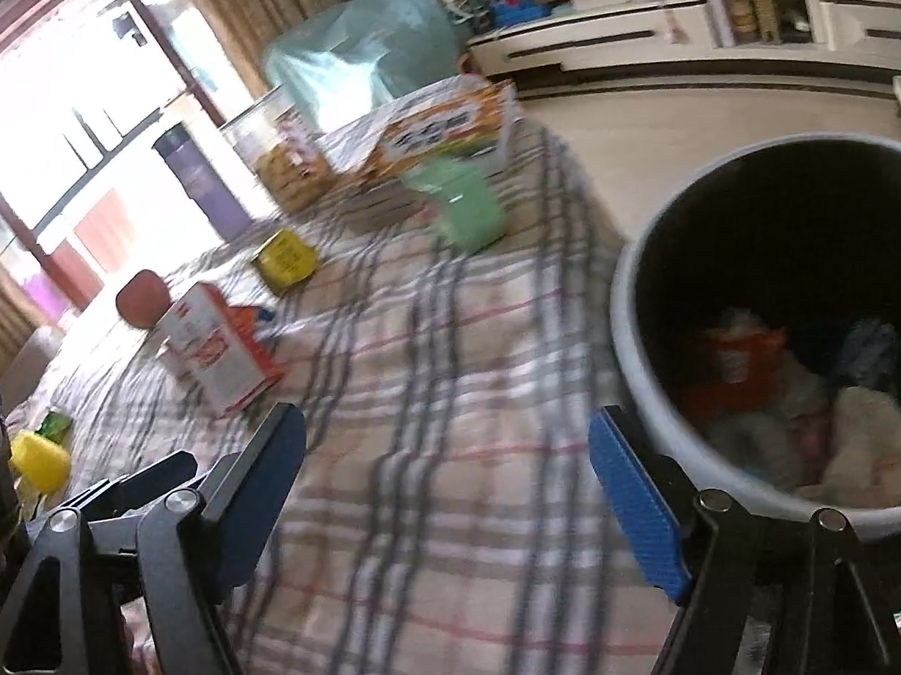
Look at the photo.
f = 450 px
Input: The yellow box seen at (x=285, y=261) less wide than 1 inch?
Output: No
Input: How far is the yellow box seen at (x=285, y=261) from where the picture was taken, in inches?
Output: 14.4
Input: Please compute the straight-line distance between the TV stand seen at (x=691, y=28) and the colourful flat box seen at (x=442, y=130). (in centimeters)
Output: 136.3
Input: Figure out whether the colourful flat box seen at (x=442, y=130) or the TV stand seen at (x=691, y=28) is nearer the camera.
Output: colourful flat box
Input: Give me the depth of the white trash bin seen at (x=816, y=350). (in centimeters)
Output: 22.6
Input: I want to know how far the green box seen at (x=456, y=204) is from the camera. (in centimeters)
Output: 27.1
